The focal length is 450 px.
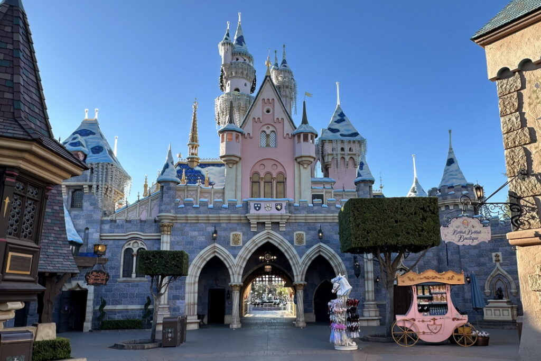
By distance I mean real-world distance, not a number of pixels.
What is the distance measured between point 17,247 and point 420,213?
12.8m

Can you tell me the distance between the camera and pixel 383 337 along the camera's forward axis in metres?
15.4

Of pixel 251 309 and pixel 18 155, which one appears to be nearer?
pixel 18 155

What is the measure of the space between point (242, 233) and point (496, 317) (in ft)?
40.6

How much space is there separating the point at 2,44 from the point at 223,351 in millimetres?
10302

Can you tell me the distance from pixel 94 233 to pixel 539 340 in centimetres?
1978

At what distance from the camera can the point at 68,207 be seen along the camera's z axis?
23.0 meters

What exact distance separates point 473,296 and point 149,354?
12716mm

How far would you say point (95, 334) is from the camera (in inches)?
776

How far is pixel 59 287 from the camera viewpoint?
12734 millimetres

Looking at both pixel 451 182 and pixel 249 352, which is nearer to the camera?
pixel 249 352

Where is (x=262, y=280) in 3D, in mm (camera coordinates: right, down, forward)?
(-487, 6370, 28594)

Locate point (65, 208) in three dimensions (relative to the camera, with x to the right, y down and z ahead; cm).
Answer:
(-1034, 143, 2270)

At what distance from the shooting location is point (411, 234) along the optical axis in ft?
50.4

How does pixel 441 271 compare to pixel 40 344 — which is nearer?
pixel 40 344

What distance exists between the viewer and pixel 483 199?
1025cm

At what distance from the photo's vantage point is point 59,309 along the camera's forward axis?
69.8ft

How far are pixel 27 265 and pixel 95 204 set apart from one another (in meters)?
17.0

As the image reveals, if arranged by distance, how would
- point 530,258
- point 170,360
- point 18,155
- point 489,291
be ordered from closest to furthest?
point 18,155, point 530,258, point 170,360, point 489,291

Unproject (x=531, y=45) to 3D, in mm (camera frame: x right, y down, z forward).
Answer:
(4864, -2503, 8367)

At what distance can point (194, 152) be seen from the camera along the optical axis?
40156 mm

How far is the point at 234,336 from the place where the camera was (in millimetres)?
17641

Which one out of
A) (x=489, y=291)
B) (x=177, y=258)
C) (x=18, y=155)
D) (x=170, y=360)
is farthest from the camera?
(x=489, y=291)
